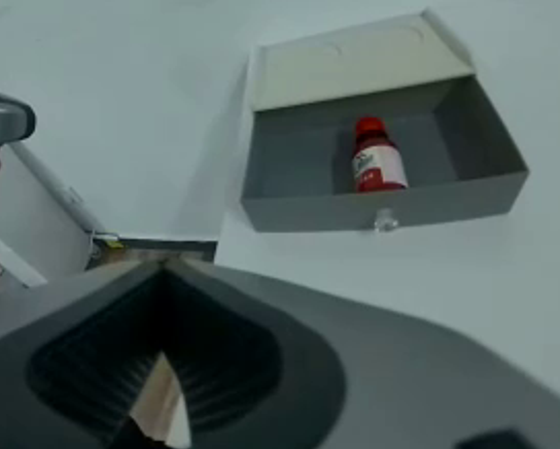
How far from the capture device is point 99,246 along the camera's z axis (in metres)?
1.173

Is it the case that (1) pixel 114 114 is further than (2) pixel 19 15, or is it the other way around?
(1) pixel 114 114

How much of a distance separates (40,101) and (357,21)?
745mm

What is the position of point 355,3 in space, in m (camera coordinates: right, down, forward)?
(0.142, -0.325, 0.421)

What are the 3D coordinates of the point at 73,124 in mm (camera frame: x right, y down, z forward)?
(-516, -229, 640)

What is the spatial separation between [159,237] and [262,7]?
2.874 ft

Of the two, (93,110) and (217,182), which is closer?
(93,110)

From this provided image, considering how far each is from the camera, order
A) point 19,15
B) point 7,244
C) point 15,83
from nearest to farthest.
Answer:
point 19,15 → point 15,83 → point 7,244

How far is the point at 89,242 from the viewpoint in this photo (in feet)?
3.640

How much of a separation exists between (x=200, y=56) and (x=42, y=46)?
1.208 ft

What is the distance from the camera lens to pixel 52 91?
21.61 inches

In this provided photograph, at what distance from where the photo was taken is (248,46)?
0.481 meters

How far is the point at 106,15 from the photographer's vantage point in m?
0.408

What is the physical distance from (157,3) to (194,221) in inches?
26.76

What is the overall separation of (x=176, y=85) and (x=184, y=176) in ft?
0.932

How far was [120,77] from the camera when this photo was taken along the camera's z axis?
52.6 cm

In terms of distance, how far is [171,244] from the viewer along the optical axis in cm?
110.5

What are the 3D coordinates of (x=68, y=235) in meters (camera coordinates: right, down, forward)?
(-0.738, 0.088, 0.982)

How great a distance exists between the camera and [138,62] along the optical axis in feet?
1.642

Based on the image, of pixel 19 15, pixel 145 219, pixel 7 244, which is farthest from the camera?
pixel 145 219

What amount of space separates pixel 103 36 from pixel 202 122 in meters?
0.282

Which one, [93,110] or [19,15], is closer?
[19,15]

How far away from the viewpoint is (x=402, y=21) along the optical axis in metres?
0.435
